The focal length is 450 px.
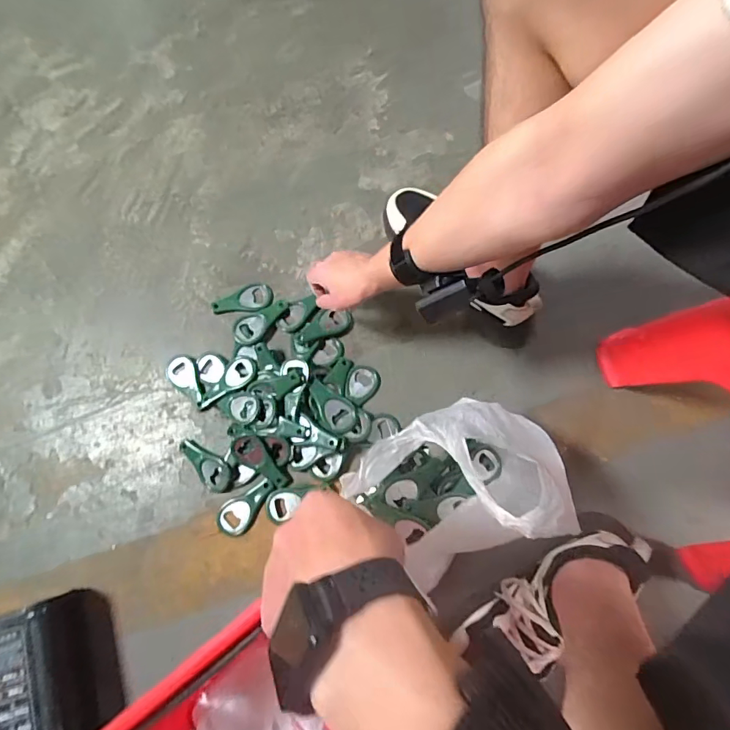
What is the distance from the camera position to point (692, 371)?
20.05 inches

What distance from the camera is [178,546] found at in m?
0.617

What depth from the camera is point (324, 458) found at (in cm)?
62.6

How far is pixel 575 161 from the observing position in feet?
0.887

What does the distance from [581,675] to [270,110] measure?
34.80 inches

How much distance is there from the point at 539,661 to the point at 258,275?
64.1 cm

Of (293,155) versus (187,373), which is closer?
(187,373)

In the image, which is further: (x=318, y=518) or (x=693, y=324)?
(x=693, y=324)

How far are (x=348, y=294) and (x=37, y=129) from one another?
718 mm

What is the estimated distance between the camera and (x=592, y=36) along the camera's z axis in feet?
0.838

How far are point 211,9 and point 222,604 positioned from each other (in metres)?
1.039

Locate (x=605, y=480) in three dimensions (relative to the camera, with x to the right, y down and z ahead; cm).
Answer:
(34.6, 16.7, 64.1)

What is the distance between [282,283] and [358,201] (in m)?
0.189

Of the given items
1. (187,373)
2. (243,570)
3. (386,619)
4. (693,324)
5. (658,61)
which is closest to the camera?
(386,619)

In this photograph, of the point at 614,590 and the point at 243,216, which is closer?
the point at 614,590

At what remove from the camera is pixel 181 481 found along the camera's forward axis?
638mm

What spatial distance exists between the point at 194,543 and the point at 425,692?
54.4 centimetres

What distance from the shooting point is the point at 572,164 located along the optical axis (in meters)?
0.273

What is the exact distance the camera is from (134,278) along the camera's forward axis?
0.731 meters

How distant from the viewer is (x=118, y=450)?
652 millimetres

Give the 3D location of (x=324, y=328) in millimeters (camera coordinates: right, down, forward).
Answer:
(-61, -54, 667)

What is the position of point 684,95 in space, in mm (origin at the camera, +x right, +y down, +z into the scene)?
(156, -131, 217)

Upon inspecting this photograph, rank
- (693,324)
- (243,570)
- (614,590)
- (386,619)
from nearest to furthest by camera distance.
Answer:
(386,619) → (614,590) → (693,324) → (243,570)
